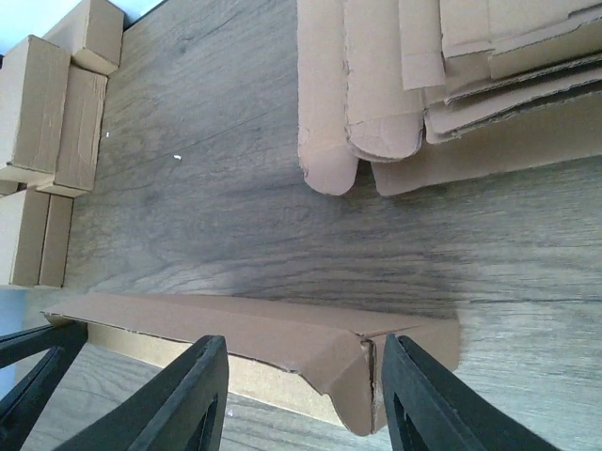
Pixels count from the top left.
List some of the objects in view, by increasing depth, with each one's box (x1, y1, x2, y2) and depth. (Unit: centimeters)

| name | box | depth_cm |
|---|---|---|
| small brown cardboard box | [0, 36, 70, 182] | 48.0 |
| small brown cardboard box | [0, 190, 50, 287] | 50.3 |
| small brown cardboard box | [35, 66, 107, 197] | 51.6 |
| small brown cardboard box | [44, 0, 124, 75] | 51.6 |

